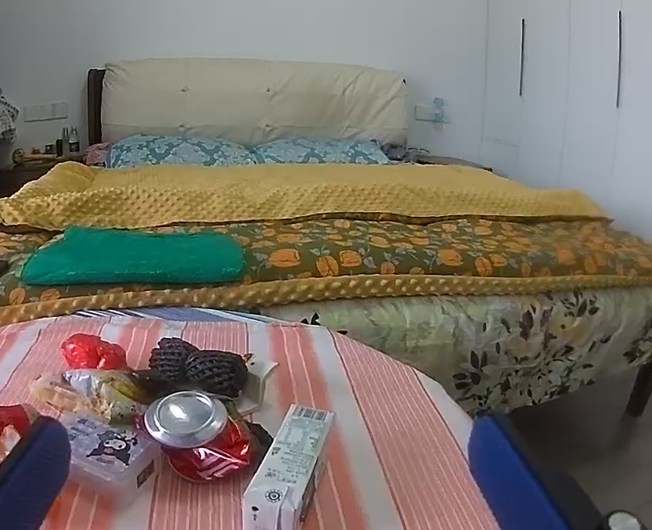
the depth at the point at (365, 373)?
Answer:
About 1.8ft.
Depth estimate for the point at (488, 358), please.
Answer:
About 2.8ft.
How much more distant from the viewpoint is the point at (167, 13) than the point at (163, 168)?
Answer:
About 2.0ft.
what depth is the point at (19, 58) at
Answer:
About 6.9ft.
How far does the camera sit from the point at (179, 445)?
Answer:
About 1.1ft.
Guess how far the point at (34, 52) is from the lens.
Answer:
About 7.0ft.
